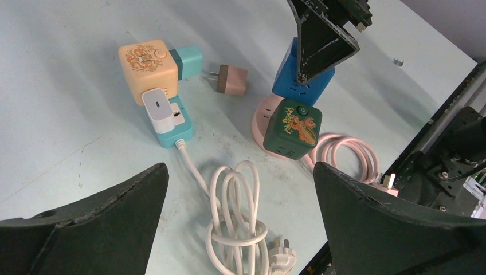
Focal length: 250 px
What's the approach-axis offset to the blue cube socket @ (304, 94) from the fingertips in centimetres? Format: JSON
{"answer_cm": 16.5}
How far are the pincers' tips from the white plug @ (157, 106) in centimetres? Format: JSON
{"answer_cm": 18.3}
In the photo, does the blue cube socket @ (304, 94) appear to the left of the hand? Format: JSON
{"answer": false}
